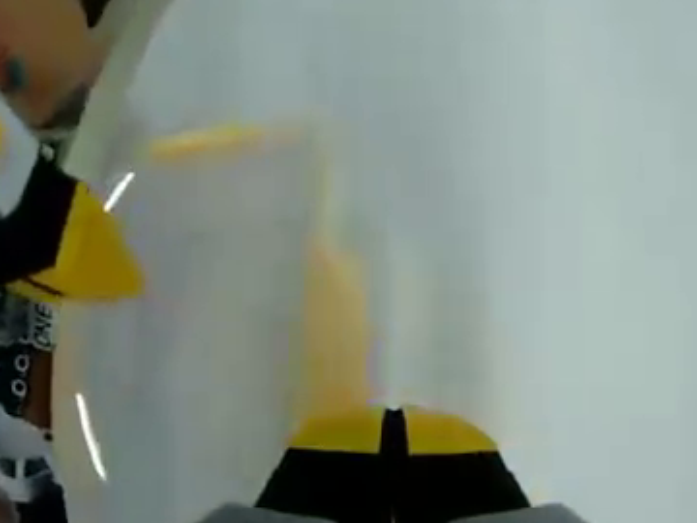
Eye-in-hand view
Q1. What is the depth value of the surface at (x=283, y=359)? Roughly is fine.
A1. 8 inches

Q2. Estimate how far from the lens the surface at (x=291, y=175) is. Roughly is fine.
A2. 9 inches

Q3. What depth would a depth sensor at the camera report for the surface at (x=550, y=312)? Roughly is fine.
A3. 6 inches

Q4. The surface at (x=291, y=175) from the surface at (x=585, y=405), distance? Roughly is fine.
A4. 8 inches

